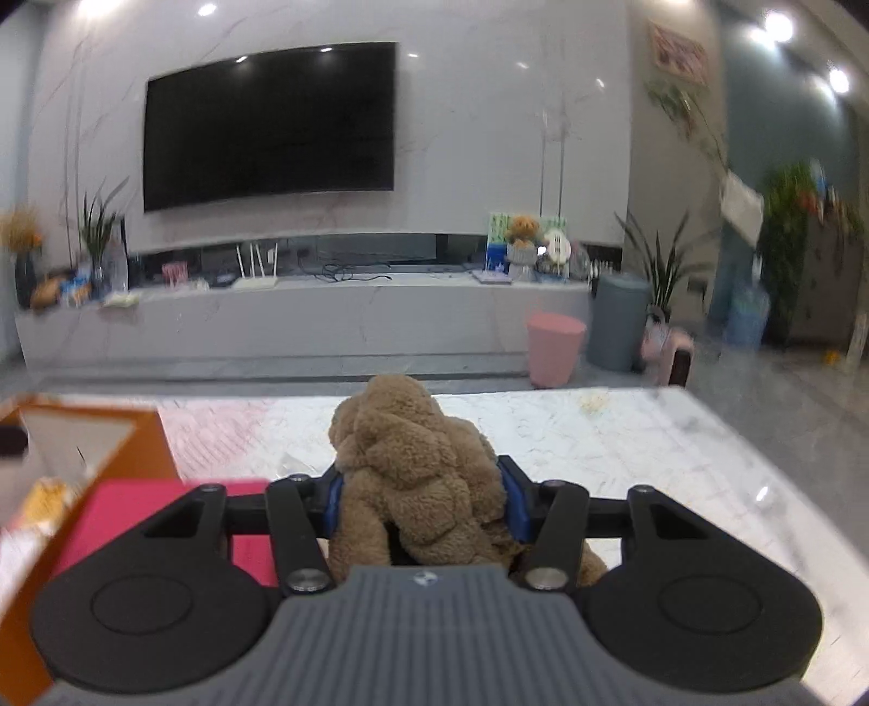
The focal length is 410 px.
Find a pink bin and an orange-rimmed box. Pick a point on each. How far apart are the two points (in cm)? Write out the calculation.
Pink bin: at (556, 336), depth ≈ 135.4 cm
Orange-rimmed box: at (86, 445), depth ≈ 25.8 cm
Difference in the image plane ≈ 76.2 cm
Depth difference = 135.4 − 25.8 = 109.6 cm
Total distance = √(difference in the image plane² + depth difference²) = √(76.2² + 109.6²) = 133.5 cm
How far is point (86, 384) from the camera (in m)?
1.343
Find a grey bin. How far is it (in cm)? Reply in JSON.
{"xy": [623, 300], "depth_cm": 148.5}
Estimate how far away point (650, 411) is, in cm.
49.7
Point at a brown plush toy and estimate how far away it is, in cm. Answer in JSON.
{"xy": [421, 471], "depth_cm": 9.7}
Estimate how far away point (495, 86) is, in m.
1.506
